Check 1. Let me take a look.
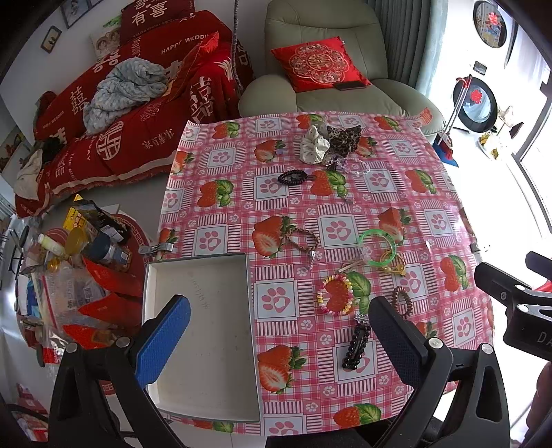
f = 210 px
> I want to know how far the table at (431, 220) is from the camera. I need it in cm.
About 39.3 centimeters.
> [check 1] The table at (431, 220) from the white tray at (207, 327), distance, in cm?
About 51.6 centimeters.
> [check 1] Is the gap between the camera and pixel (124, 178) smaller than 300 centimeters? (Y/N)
Y.
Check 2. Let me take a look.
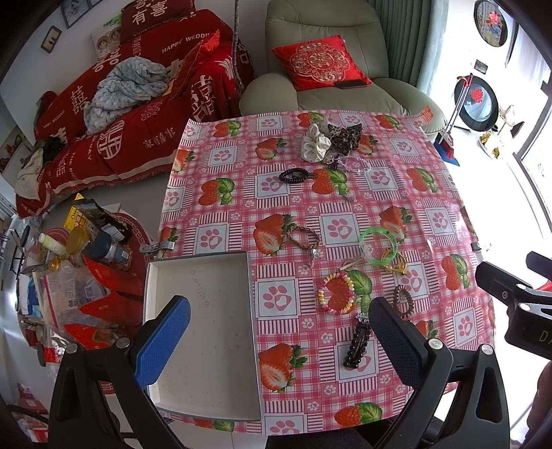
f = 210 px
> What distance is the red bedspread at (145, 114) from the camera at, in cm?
About 91.5 centimeters.
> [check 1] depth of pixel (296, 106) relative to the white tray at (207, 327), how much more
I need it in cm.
About 46.4 centimeters.
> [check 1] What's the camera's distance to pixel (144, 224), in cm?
About 108.7 centimeters.
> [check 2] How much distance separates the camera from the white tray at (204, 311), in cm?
About 34.9 centimeters.
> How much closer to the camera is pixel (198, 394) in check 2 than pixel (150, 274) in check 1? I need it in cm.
8.7 centimeters.
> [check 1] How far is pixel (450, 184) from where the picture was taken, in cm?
About 43.2 centimeters.
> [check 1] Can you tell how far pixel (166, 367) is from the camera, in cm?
About 30.2 centimeters.
